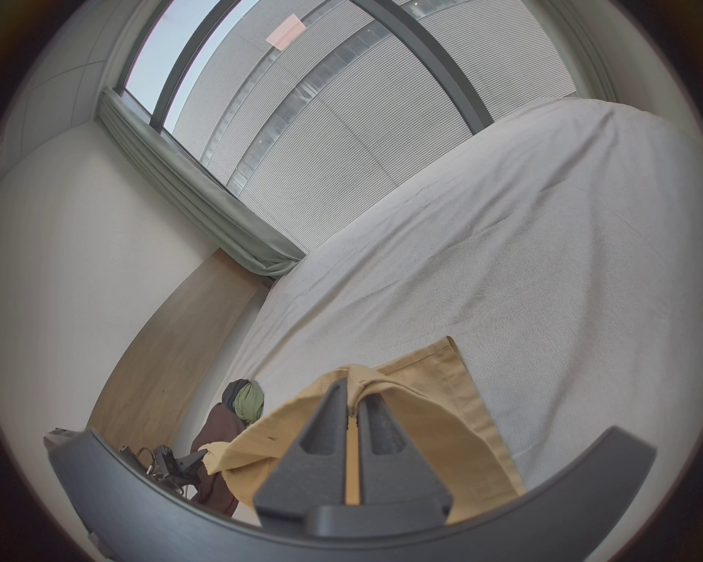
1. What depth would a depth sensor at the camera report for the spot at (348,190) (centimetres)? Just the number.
102
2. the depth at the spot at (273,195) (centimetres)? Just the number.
107
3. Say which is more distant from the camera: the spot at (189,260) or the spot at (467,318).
spot at (189,260)
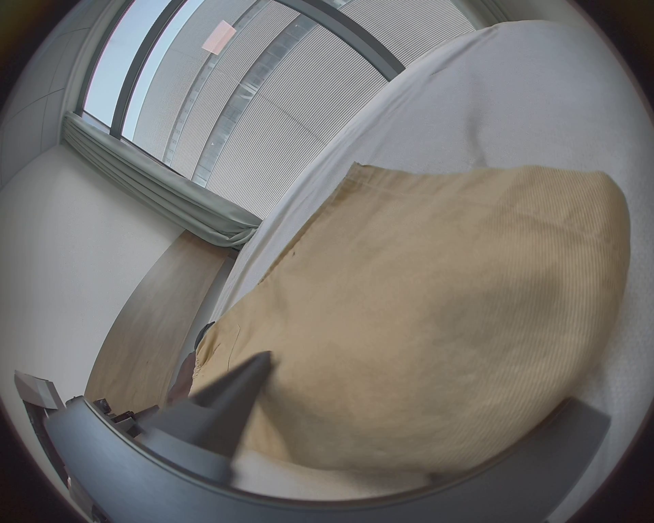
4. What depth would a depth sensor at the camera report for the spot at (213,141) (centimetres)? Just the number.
87
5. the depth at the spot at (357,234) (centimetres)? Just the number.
13
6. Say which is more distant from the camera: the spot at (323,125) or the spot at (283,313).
spot at (323,125)
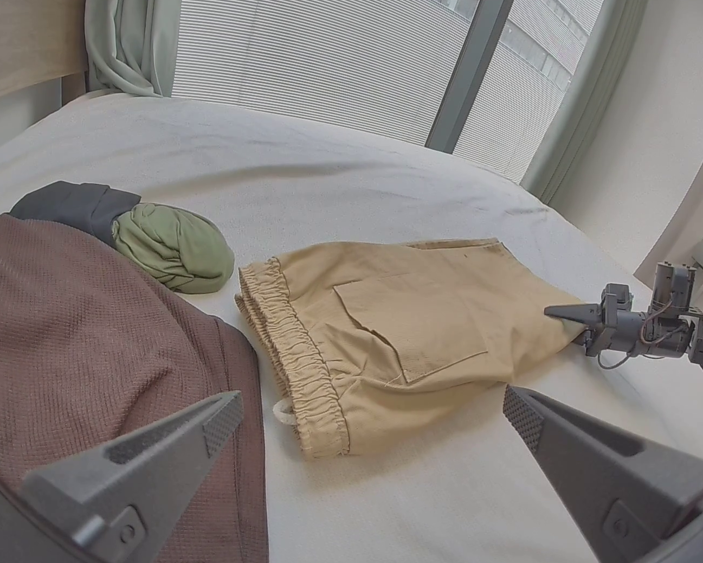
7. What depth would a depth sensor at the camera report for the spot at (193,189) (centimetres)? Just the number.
37
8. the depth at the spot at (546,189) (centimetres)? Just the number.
156
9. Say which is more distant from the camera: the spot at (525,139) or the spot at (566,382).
spot at (525,139)
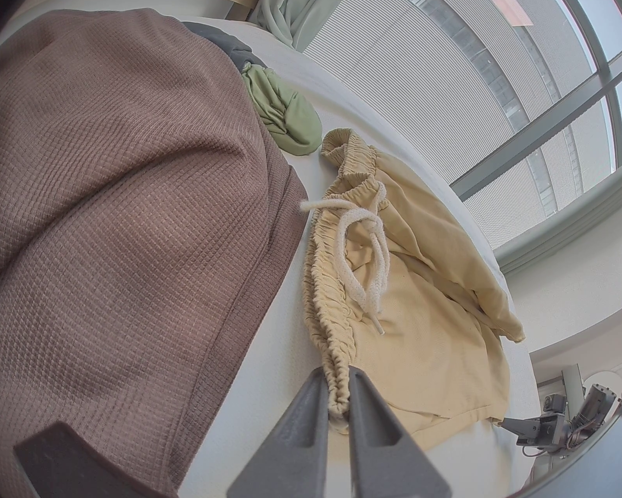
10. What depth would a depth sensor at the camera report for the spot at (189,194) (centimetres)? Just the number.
8
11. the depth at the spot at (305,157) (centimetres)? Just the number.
21
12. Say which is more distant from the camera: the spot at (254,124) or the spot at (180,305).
spot at (254,124)
